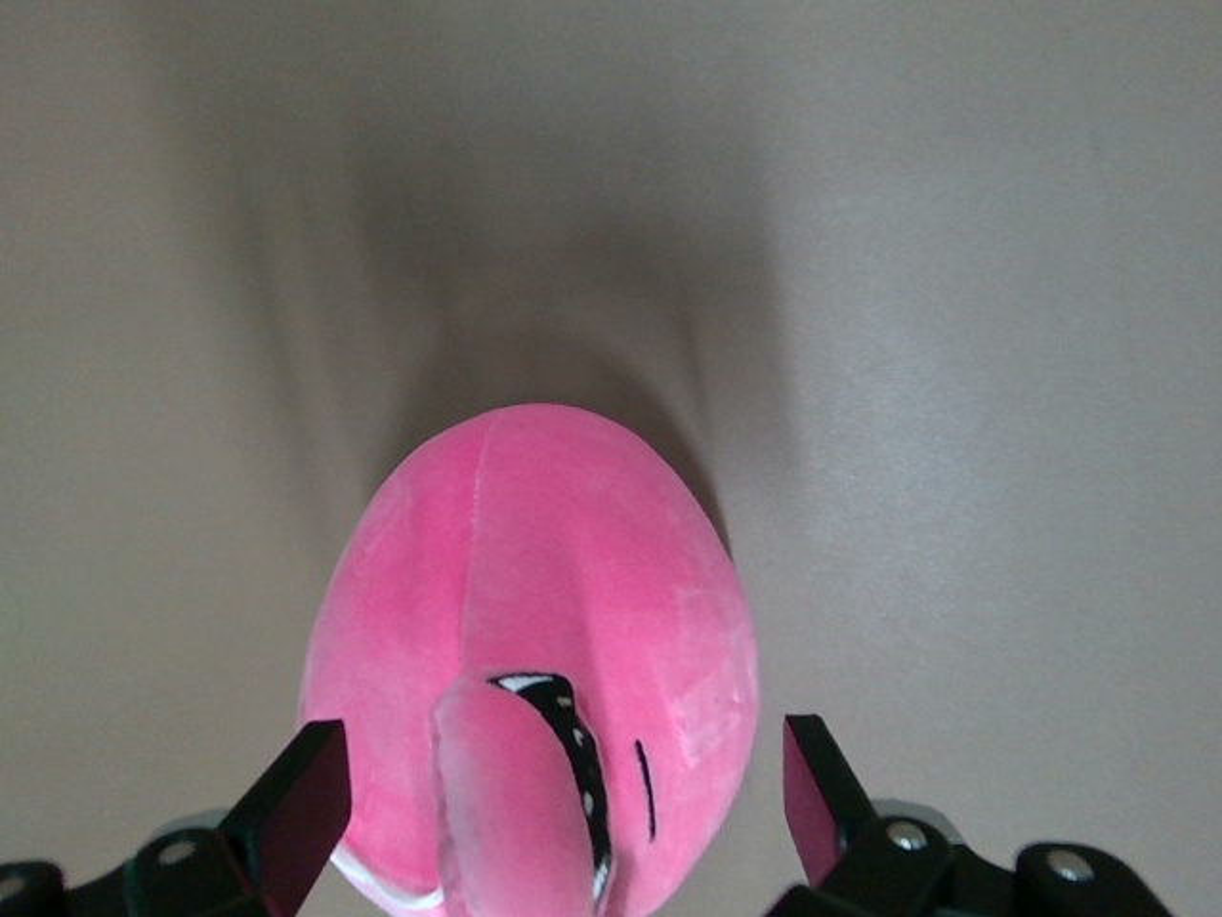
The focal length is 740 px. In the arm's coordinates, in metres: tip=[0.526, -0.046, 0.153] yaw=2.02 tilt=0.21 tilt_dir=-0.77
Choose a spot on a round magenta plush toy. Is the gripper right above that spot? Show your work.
Round magenta plush toy: at (531, 660)
Spot straight below the gripper: (567, 731)
Gap right in the picture ≈ -0.010 m
Gap up in the picture ≈ 0.011 m
Picture right, in the arm's axes = (cos(yaw), sin(yaw)) = (cos(2.02), sin(2.02)) = (-0.434, 0.901)
Picture up, in the arm's axes = (-sin(yaw), cos(yaw)) = (-0.901, -0.434)
Move = gap right × picture right + gap up × picture up = -0.010 × (-0.434, 0.901) + 0.011 × (-0.901, -0.434) = (-0.006, -0.014) m
Goal = tip + move = (0.526, -0.046) + (-0.006, -0.014) = (0.520, -0.060) m
Length of the move = √((-0.006)² + (-0.014)²) = 0.015 m
Lined up (within 0.02 m)? 0.015 < 0.02, so yes
